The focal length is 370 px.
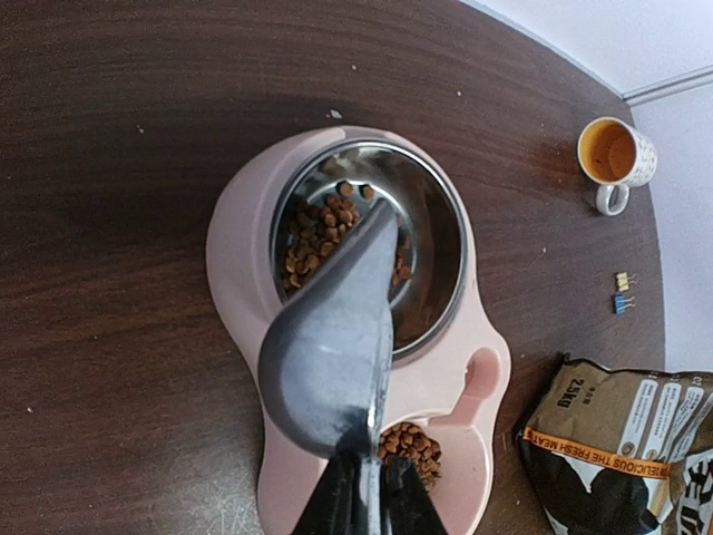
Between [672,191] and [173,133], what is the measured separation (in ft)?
2.933

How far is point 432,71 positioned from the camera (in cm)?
29.4

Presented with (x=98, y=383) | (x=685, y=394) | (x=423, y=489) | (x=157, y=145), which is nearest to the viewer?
(x=423, y=489)

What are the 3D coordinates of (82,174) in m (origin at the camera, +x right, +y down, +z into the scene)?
(-0.151, -0.055, 0.156)

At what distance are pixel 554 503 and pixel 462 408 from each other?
191 millimetres

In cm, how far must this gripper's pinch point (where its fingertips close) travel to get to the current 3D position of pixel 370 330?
4.0

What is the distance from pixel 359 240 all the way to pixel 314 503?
0.078 meters

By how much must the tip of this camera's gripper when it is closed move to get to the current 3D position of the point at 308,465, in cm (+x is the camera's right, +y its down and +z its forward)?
(-3.0, 4.0, 7.6)

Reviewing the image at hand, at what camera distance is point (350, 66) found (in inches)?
9.81

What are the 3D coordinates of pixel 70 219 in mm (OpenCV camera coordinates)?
(-154, -31, 152)

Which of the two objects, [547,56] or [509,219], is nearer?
[509,219]

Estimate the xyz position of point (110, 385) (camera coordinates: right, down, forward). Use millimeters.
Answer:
(-133, 55, 159)

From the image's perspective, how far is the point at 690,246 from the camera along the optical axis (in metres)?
0.599

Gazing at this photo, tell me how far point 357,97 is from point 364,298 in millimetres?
201

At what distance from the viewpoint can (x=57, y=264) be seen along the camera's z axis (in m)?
0.148

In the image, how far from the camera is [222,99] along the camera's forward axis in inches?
7.83

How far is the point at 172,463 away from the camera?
0.561 feet

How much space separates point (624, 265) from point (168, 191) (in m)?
0.602

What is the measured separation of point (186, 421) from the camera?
17.8cm

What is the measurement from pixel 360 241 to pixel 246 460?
6.13 inches

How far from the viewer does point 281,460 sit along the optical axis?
186 mm

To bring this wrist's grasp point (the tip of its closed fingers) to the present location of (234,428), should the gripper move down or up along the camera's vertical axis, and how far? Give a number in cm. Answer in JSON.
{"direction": "down", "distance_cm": 3.2}

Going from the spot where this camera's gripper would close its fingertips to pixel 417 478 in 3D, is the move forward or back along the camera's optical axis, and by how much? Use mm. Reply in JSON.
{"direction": "back", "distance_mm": 17}

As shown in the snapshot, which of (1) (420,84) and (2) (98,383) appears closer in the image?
(2) (98,383)

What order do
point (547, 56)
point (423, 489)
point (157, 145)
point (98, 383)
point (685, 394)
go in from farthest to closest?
point (547, 56) > point (685, 394) > point (157, 145) > point (98, 383) > point (423, 489)

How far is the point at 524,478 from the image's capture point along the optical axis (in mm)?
329

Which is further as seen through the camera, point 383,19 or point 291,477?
point 383,19
